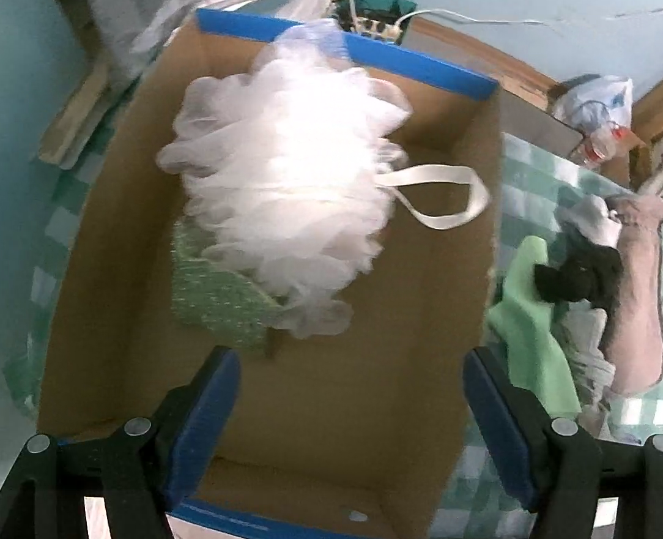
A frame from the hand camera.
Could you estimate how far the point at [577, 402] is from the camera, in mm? roughly 255 millimetres
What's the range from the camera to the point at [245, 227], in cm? roughly 19.5 centimetres
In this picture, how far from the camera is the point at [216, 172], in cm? roughly 20.2 centimetres
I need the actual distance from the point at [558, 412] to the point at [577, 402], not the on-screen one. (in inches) roughly 0.8 inches
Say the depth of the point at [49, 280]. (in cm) roughly 26.9 centimetres
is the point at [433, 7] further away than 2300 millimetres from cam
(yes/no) no
